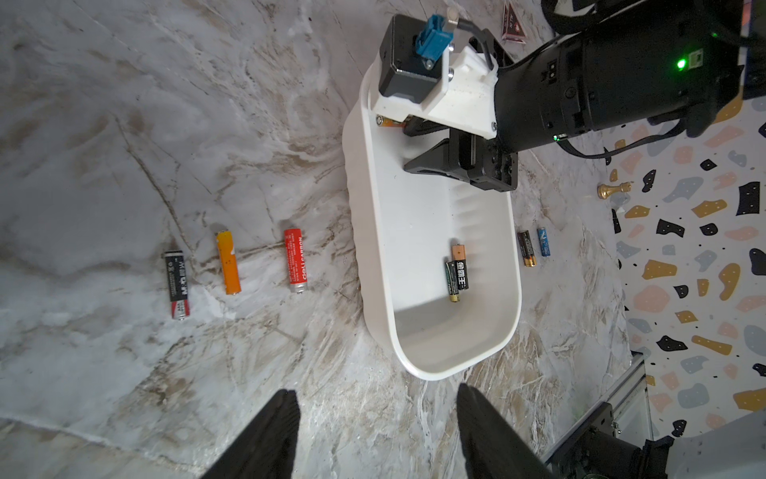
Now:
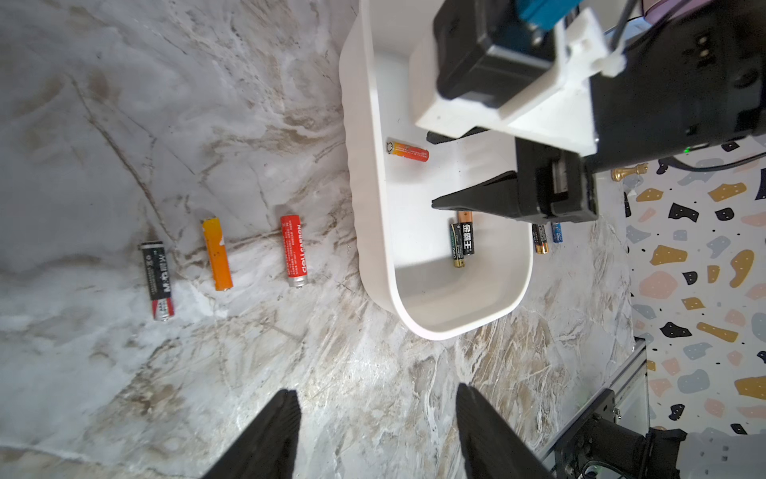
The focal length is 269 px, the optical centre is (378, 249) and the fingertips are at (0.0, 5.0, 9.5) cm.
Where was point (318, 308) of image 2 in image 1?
[317, 313]
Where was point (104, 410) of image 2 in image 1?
[125, 399]
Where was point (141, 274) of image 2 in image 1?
[163, 279]
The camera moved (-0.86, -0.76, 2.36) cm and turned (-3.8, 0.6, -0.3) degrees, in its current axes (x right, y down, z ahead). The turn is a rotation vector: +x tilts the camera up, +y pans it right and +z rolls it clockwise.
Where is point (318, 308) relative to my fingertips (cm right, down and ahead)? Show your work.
Match in image 1: (317, 313)
Lens distortion: small
Without the rotation = (317, 313) rotated by (3.8, -0.6, 0.3) degrees = (315, 294)
Disparity in y = 294 - 308 = -14 px
Pixels from centre = 294 - 249 = 45 px
Depth = (focal length · move down - pixels from centre · move ahead) / disparity = (269 · (-0.76) - 45 · 2.36) / (-14) = (-204.44 - 106.2) / (-14) = -310.64 / (-14) = 22.2 cm
Right of the camera ≈ -4.9 cm
Down from the camera ≈ 4.6 cm
Offset = (right, down, depth) - fingertips = (-4.9, 4.6, 22.2) - (0.0, 5.0, 9.5) = (-4.9, -0.4, 12.7) cm
Is that point where the fingertips would close? no
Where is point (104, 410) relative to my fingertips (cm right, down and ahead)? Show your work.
Match in image 1: (125, 399)
Lens distortion: small
Without the rotation = (125, 399) rotated by (3.8, -0.6, 0.3) degrees = (128, 376)
Disparity in y = 376 - 410 = -34 px
Pixels from centre = 376 - 249 = 127 px
Depth = (focal length · move down - pixels from centre · move ahead) / disparity = (269 · (-0.76) - 127 · 2.36) / (-34) = (-204.44 - 299.72) / (-34) = -504.16 / (-34) = 14.8 cm
Right of the camera ≈ -15.2 cm
Down from the camera ≈ 8.3 cm
Offset = (right, down, depth) - fingertips = (-15.2, 8.3, 14.8) - (0.0, 5.0, 9.5) = (-15.2, 3.3, 5.3) cm
Is that point where the fingertips would close? no
